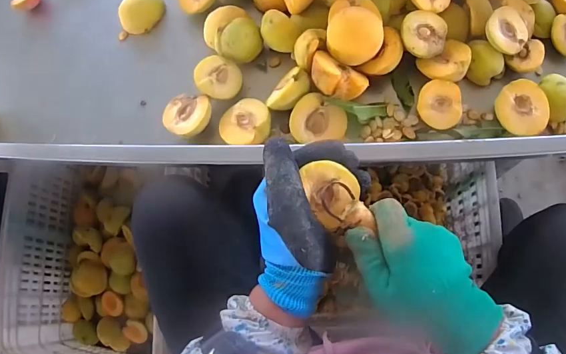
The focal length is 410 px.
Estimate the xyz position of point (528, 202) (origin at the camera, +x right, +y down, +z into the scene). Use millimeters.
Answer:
(544, 74, 800)

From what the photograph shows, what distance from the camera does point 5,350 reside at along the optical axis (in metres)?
0.58

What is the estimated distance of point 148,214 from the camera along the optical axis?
1.462 ft

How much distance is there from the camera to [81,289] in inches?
31.29

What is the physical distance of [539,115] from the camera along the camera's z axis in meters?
0.43

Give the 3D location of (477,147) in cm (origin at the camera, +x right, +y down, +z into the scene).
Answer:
(21.5, -2.8, 41.8)

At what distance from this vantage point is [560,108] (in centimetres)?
43.4

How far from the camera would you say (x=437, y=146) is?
1.380 ft

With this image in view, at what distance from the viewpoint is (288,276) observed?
1.064 feet

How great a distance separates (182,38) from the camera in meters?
0.56

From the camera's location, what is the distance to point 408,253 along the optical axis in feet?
1.01

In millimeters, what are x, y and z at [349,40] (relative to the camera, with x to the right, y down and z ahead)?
(76, -156, 452)

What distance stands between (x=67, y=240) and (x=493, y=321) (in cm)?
81.0
